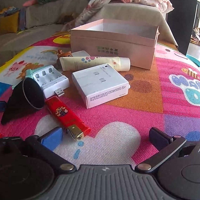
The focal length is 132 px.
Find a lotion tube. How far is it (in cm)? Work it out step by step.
Location: (95, 62)
Opposite edges: (60, 64), (130, 63)
Span in the image = sqrt((130 - 60)^2 + (64 - 63)^2) = 70 px
True span ≈ 13.4 cm
Depth = focal length * true span / span in the image = 132 * 13.4 / 70 = 25.3 cm
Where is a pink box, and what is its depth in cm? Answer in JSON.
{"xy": [114, 43], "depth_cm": 25.8}
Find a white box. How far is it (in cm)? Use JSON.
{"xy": [100, 84], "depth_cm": 18.3}
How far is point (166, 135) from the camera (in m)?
0.097
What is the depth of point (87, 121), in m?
0.166
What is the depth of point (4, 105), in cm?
17.2
